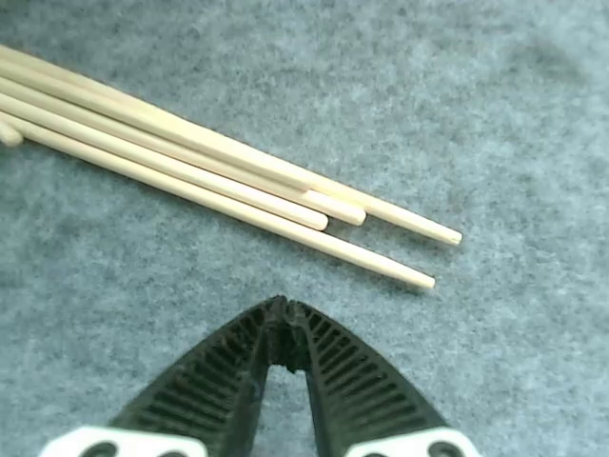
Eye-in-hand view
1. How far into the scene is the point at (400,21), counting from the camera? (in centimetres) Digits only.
15.7
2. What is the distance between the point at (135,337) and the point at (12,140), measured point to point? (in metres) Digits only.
0.075
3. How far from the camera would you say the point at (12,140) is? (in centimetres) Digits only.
13.8
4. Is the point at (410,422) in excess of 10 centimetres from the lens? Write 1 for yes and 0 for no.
0
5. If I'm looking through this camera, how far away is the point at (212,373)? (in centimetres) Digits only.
9.1
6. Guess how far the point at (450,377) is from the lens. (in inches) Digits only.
5.4
